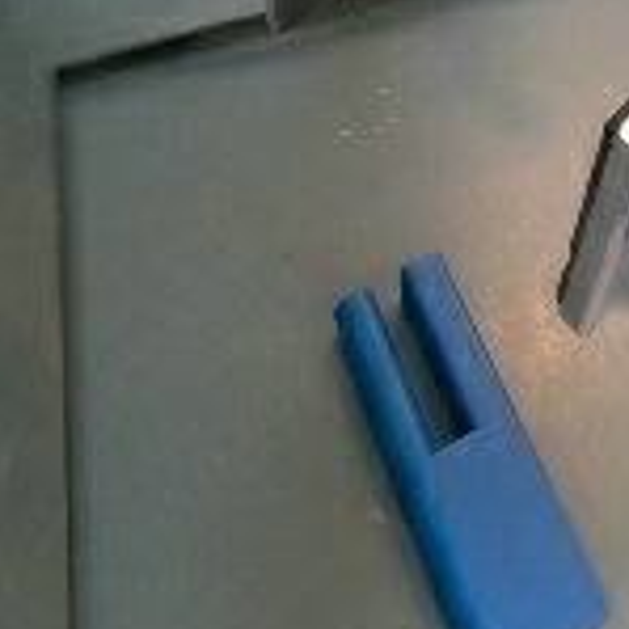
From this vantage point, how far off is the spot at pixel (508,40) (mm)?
286

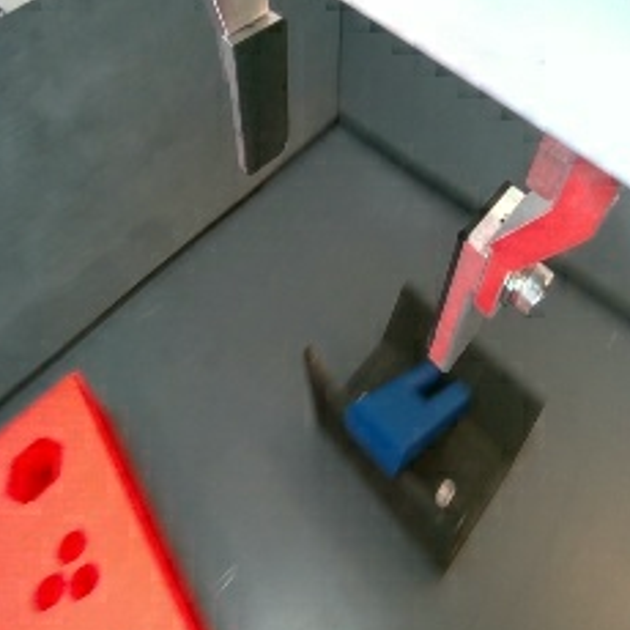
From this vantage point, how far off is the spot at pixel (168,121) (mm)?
431

